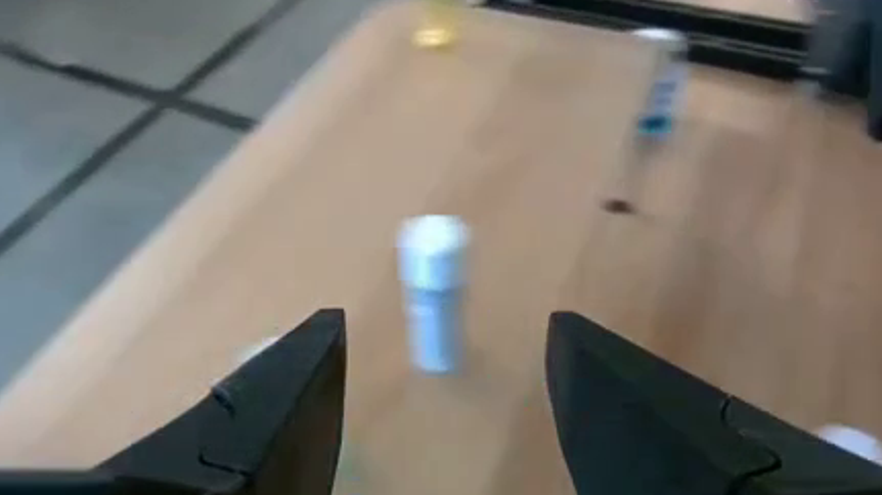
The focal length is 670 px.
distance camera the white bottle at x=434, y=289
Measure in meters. 0.225 m.
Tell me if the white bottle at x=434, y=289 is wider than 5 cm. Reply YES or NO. NO.
